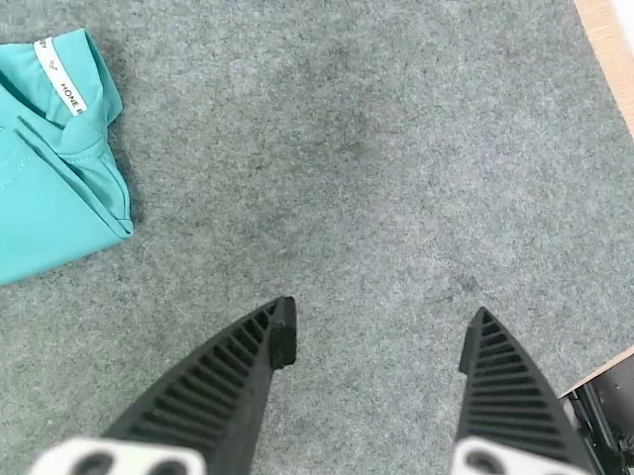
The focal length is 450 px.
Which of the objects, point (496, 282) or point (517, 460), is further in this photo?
point (496, 282)

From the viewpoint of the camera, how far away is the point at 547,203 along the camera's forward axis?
0.352m

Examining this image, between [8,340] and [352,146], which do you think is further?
[352,146]

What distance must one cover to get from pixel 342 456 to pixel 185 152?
0.724ft

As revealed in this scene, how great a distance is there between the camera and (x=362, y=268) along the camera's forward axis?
0.310 meters

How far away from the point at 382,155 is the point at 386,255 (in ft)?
0.238

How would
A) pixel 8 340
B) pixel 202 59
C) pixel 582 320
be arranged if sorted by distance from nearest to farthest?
pixel 8 340
pixel 202 59
pixel 582 320

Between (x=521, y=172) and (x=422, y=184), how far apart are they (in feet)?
0.277

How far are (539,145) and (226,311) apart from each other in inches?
10.65

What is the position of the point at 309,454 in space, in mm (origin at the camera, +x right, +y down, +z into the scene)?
(-11, 137, 284)

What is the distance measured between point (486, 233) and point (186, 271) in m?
0.217

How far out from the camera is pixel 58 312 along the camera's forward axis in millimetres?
262

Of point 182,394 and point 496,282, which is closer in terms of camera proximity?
point 182,394

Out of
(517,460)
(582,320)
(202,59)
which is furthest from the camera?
(582,320)

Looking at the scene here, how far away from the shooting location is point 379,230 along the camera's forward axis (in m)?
0.317

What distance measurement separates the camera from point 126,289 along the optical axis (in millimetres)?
272

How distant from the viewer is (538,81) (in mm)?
361

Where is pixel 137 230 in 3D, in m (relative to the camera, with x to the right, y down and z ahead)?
(-0.118, -0.005, 0.278)

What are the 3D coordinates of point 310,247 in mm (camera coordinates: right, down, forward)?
(-11, 7, 303)

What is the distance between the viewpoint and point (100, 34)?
0.940 feet

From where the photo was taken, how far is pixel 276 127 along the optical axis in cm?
30.6

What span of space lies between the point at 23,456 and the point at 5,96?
202 millimetres

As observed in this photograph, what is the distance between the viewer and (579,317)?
1.143 feet
